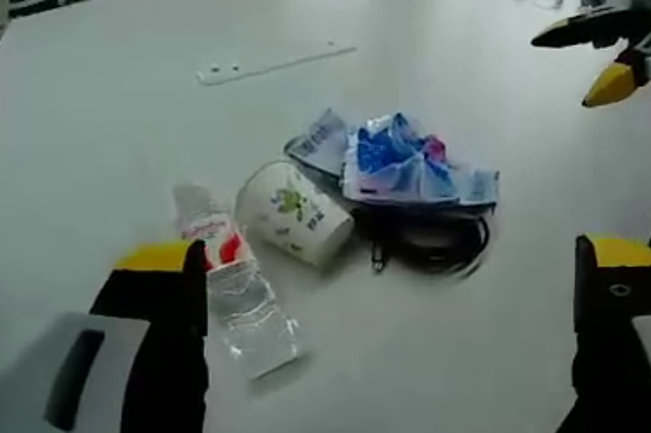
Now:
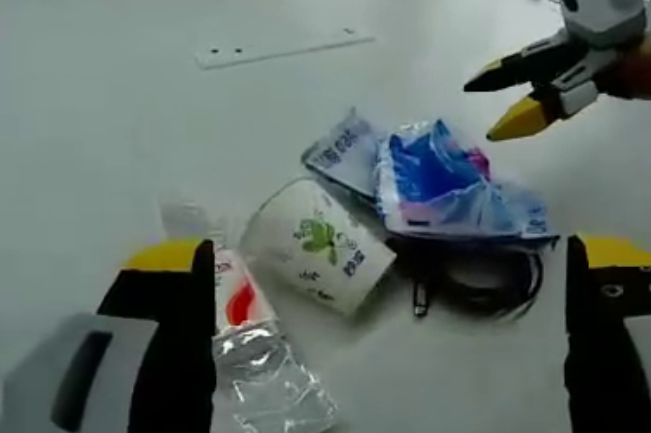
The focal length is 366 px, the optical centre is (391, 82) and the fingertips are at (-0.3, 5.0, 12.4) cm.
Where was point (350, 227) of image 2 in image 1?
[314, 194]
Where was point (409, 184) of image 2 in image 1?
[369, 165]
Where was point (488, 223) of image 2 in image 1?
[427, 192]
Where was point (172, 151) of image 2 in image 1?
[180, 151]
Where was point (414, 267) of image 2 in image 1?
[374, 231]
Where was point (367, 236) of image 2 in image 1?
[329, 202]
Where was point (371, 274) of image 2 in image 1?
[329, 228]
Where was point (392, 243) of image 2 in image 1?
[355, 211]
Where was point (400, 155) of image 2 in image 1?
[366, 144]
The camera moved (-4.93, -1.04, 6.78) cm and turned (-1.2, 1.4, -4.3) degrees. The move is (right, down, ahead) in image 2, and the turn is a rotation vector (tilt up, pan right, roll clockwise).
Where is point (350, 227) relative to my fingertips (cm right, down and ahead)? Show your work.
In image 1: (314, 194)
Lens distortion: small
With the camera's turn undone = (314, 194) rotated by (1.2, -1.4, 4.3) degrees = (297, 180)
Disparity in x = 297 − 350 = -53 px
Pixels from centre = 297 − 391 = -94 px
Depth = (focal length × move right − pixels from centre × move ahead) ÷ disparity = (366 × (-4.93) − (-94) × 6.78) ÷ (-53) = (-1804.38 − (-637.32)) ÷ (-53) = -1167.06 ÷ (-53) = 22.0 cm
Right of the camera ≈ -2.6 cm
Down from the camera ≈ 9.2 cm
Offset = (right, down, depth) − fingertips = (-2.6, 9.2, 22.0) − (-0.3, 5.0, 12.4) = (-2.3, 4.2, 9.6) cm
Would closing now pinch that exact spot? no
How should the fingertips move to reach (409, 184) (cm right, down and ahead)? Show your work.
In image 1: (369, 165)
Lens distortion: small
With the camera's turn undone = (369, 165) rotated by (1.2, -1.4, 4.3) degrees = (354, 155)
Disparity in x = 354 − 409 = -55 px
Pixels from centre = 354 − 391 = -37 px
Depth = (focal length × move right − pixels from centre × move ahead) ÷ disparity = (366 × (-4.93) − (-37) × 6.78) ÷ (-55) = (-1804.38 − (-250.86)) ÷ (-55) = -1553.52 ÷ (-55) = 28.2 cm
Right of the camera = (x − centre x) × depth ÷ focal length = (409 − 391) × 28.2 ÷ 366 = 1.4 cm
Down from the camera = (y − centre y) × depth ÷ focal length = (184 − 82) × 28.2 ÷ 366 = 7.9 cm
Offset = (right, down, depth) − fingertips = (1.4, 7.9, 28.2) − (-0.3, 5.0, 12.4) = (1.7, 2.9, 15.8) cm
Would closing now pinch that exact spot? no
